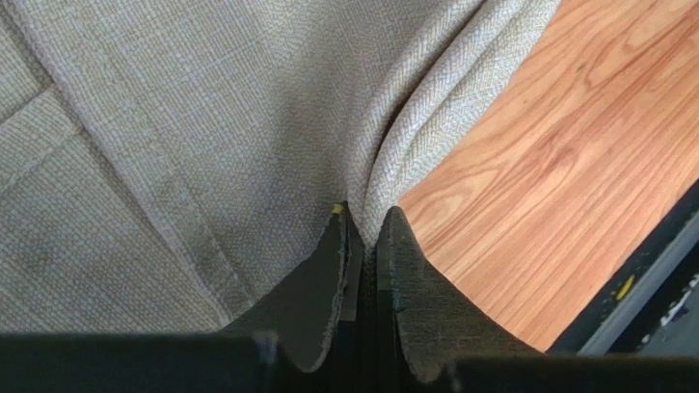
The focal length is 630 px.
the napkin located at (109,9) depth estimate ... 12.1 centimetres
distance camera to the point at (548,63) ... 19.5 centimetres
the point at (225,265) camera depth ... 14.6 centimetres
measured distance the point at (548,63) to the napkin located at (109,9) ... 13.3 centimetres
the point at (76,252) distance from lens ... 13.0 centimetres
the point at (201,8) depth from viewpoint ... 13.0 centimetres
